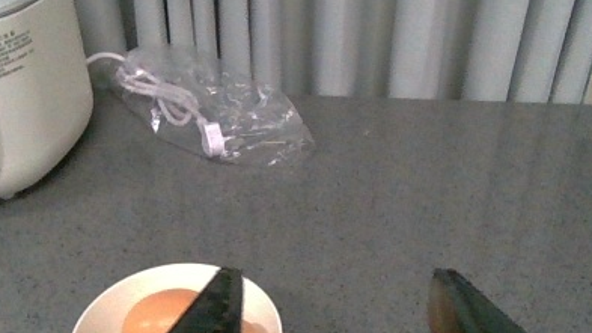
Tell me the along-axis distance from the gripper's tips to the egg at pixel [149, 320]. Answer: 18.6 cm
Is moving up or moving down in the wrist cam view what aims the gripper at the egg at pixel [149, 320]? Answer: Down
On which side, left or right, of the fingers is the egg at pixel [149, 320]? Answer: Left
